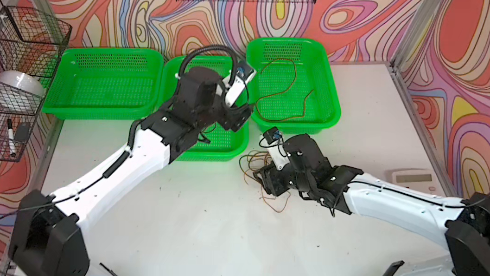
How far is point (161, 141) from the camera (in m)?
0.544
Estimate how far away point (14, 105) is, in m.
0.749
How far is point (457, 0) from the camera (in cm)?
99.4
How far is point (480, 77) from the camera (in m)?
0.885
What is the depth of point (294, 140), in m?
0.705
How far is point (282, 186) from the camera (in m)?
0.782
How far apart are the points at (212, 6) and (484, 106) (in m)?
0.808
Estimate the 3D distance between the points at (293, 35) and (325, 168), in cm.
63.3
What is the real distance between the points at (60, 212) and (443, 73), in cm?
108.5
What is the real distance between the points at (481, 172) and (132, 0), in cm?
109.5
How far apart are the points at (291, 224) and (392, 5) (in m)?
0.773
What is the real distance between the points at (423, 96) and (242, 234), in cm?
76.6
